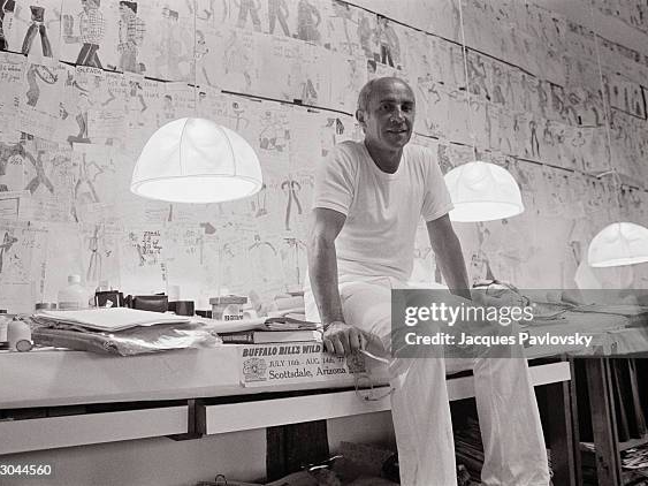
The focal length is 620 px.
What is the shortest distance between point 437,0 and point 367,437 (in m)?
2.66

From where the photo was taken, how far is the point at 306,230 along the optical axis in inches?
119

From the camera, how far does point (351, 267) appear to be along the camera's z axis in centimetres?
212

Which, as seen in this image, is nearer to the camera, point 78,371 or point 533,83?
point 78,371

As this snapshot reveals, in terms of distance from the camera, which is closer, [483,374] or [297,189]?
[483,374]

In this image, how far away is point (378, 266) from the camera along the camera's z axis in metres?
2.13

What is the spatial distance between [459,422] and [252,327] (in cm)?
162

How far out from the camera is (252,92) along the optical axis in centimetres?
294

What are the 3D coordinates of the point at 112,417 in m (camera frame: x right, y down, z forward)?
(-0.46, 0.38, 1.34)

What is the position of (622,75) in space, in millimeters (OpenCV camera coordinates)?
(2578, -1448, 5311)

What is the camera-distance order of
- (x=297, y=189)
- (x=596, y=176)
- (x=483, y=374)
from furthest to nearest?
(x=596, y=176) → (x=297, y=189) → (x=483, y=374)

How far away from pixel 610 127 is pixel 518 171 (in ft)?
4.62

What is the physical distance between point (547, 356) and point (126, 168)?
6.12 ft

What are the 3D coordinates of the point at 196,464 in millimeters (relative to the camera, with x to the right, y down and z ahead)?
(-499, 866, 2412)

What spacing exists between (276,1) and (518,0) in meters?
2.21

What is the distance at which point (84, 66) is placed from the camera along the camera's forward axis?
250 cm

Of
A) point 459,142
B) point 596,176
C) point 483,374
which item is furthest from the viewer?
point 596,176

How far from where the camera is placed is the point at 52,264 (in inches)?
91.9

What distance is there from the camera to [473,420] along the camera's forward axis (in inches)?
109

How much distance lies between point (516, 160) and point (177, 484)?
119 inches

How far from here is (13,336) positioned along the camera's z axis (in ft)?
6.00

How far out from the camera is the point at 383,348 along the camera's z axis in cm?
179

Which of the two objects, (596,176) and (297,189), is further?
(596,176)
